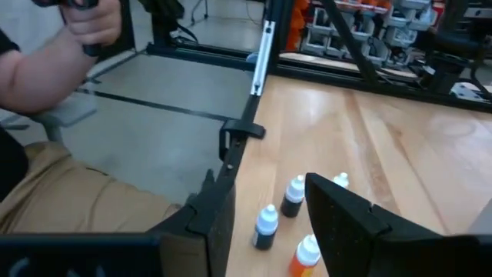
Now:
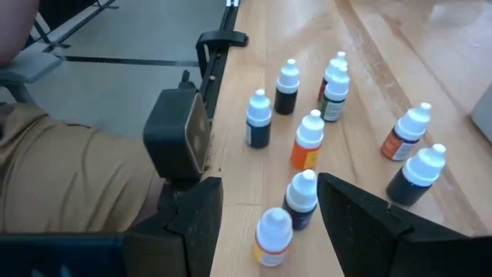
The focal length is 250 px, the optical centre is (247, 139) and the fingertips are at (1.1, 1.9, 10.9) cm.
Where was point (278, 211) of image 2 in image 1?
out of view
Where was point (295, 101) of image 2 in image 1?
[299, 208]
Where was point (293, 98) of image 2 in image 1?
[298, 206]
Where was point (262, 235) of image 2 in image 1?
out of view
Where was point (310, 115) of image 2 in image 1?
[310, 239]
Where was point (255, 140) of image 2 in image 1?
[260, 243]
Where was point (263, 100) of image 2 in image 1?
[272, 214]
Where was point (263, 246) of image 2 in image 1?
out of view
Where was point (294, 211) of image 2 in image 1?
out of view
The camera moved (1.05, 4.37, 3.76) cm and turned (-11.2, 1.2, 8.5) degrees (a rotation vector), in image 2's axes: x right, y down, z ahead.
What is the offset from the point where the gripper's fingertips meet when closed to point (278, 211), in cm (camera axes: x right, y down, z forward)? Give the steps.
Match in image 1: out of view, so can't triangulate
Depth ≈ 11.3 cm
Right of the camera = (x − centre x) × depth ÷ focal length = (278 − 247) × 11.3 ÷ 250 = 1.4 cm
Down from the camera = (y − centre y) × depth ÷ focal length = (211 − 139) × 11.3 ÷ 250 = 3.3 cm
Offset = (right, down, depth) − fingertips = (1.4, 3.3, 11.3) − (1.1, 1.9, 10.9) = (0.3, 1.4, 0.4) cm
Between the fingers? maybe
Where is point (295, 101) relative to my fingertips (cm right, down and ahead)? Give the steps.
Match in image 1: (299, 208)
Lens distortion: small
Corrected for the turn = (299, 208) rotated by (11.2, -1.2, -8.5) degrees = (298, 150)
Shift in y = 150 − 101 = 49 px
Pixels from centre = 150 − 139 = 11 px
Depth = (focal length × move down − pixels from centre × move ahead) ÷ shift = (250 × 4.37 − 11 × 3.76) ÷ 49 = (1092.5 − 41.36) ÷ 49 = 1051.14 ÷ 49 = 21.5 cm
Right of the camera = (x − centre x) × depth ÷ focal length = (295 − 247) × 21.5 ÷ 250 = 4.1 cm
Down from the camera = (y − centre y) × depth ÷ focal length = (101 − 139) × 21.5 ÷ 250 = -3.3 cm
Offset = (right, down, depth) − fingertips = (4.1, -3.3, 21.5) − (1.1, 1.9, 10.9) = (3.0, -5.2, 10.6) cm
Between the fingers? no
